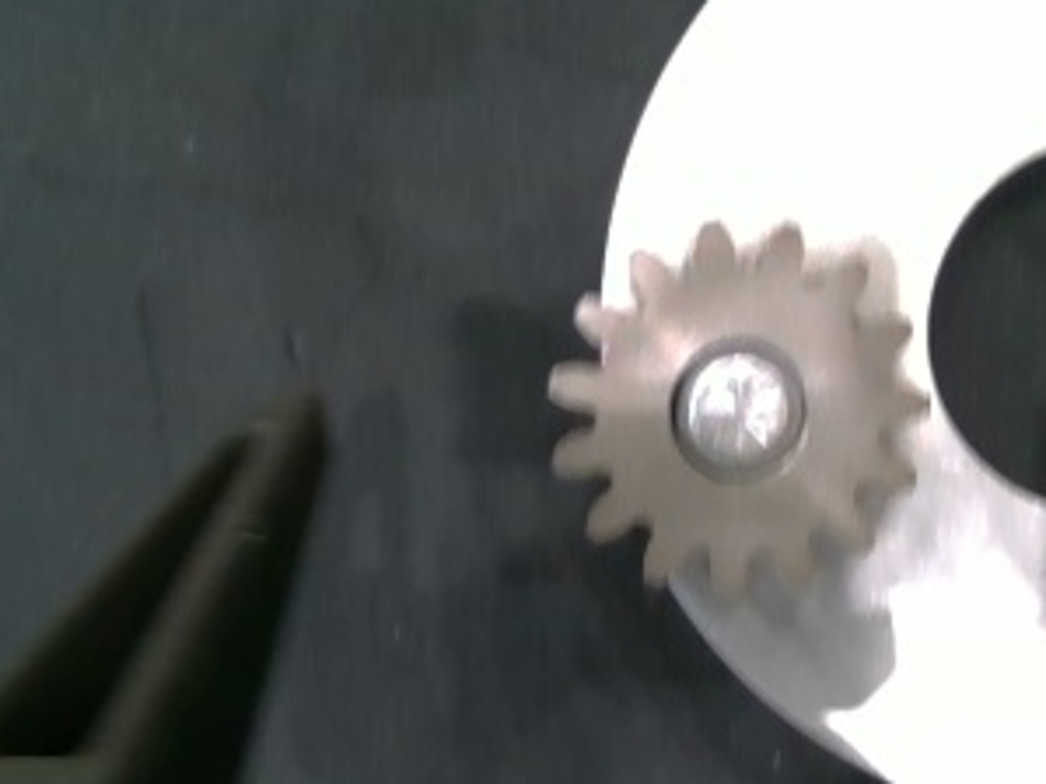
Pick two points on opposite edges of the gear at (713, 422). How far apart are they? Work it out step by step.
Real size ≈ 3.8 cm
Endpoints: (607, 478), (905, 322)
Apparent size = √((905 − 607)² + (478 − 322)²) = 336 px
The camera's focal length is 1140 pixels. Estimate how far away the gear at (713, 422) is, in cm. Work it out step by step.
Distance from the camera = focal length × real size / apparent size = 1140 × 3.8 / 336 = 12.9 cm
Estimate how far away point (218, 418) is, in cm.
15.8
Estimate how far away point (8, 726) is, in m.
0.08
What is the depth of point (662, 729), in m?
0.17
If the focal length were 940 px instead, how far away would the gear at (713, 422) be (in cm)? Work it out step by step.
Distance from the camera = focal length × real size / apparent size = 940 × 3.8 / 336 = 10.6 cm
